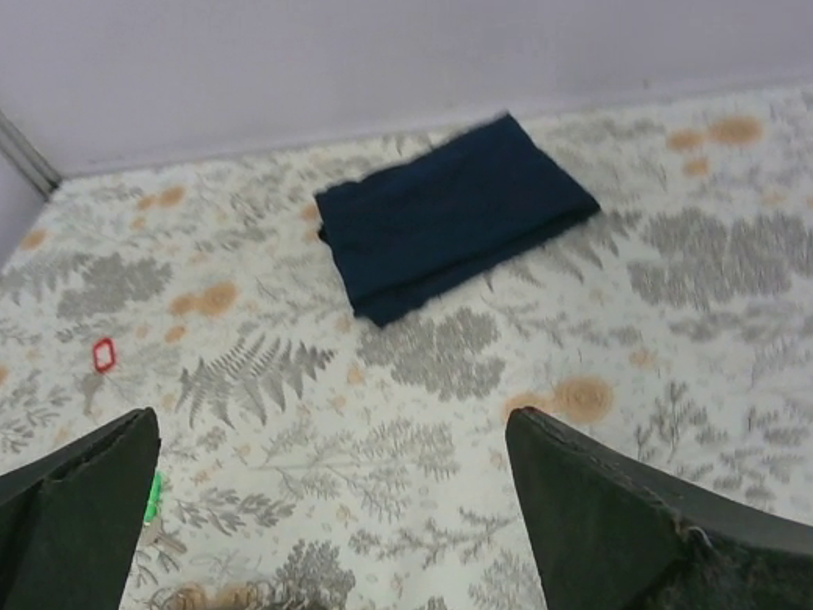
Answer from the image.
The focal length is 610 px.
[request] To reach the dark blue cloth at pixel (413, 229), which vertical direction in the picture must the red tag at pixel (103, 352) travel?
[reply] up
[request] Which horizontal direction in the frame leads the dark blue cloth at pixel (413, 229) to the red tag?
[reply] left
